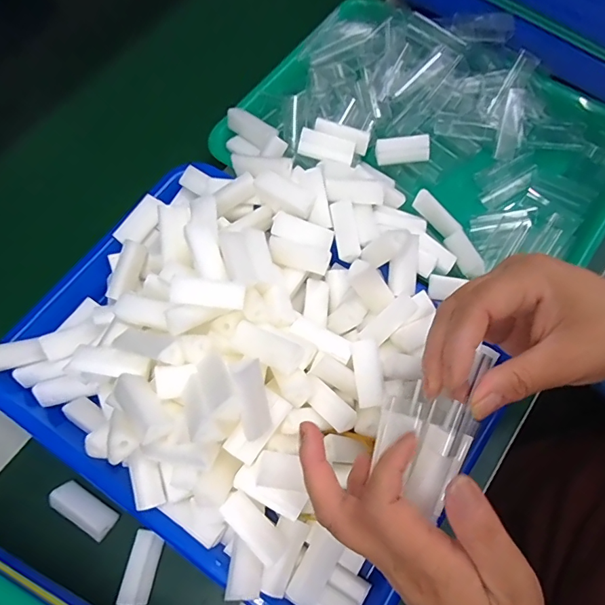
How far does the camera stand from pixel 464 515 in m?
0.177

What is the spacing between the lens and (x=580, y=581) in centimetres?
21.5

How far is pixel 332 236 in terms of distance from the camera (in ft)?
1.156

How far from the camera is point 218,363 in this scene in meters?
0.273

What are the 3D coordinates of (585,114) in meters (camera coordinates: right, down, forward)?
(0.264, -0.172, 0.422)

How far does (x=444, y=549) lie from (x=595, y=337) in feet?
0.400

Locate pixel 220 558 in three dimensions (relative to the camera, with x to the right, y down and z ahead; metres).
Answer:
(-0.052, 0.162, 0.273)

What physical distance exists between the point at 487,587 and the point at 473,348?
0.344 feet

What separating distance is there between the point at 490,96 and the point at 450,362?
1.124ft

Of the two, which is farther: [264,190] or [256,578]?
[264,190]

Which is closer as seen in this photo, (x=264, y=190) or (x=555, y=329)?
(x=555, y=329)

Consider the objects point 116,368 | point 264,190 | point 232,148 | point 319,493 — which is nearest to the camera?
point 319,493

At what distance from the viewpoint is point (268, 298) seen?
1.065 feet

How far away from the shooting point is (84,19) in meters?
1.196

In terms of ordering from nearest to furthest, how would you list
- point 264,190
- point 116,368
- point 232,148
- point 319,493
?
point 319,493 → point 116,368 → point 264,190 → point 232,148

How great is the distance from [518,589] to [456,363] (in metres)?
0.101

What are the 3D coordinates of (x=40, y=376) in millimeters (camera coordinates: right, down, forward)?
(-192, 57, 348)

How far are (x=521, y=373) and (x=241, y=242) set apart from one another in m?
0.204

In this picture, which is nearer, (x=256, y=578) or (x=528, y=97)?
(x=256, y=578)

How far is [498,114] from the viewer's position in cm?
42.3

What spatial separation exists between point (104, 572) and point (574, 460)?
372 millimetres

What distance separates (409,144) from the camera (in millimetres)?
405

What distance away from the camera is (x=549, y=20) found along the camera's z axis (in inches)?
16.11
